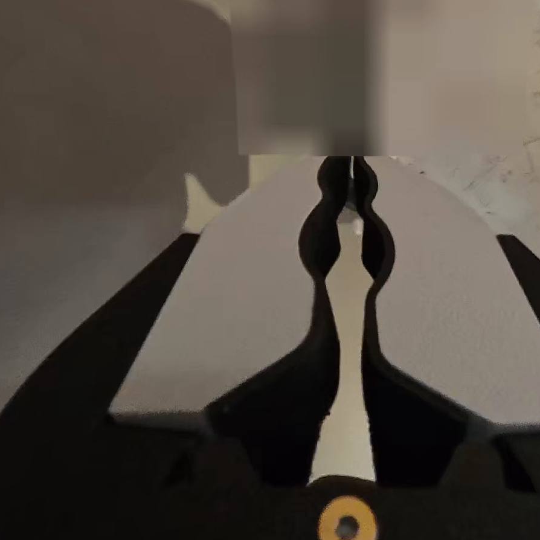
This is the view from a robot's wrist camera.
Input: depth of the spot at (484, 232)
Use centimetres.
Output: 8.9 centimetres
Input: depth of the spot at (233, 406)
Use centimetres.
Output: 7.0 centimetres
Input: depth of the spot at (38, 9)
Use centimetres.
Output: 12.8 centimetres
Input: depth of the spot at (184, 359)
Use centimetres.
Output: 7.6 centimetres
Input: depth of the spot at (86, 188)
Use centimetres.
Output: 15.6 centimetres
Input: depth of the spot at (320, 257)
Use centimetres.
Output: 9.8 centimetres
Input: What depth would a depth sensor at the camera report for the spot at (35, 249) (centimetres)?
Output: 16.1 centimetres
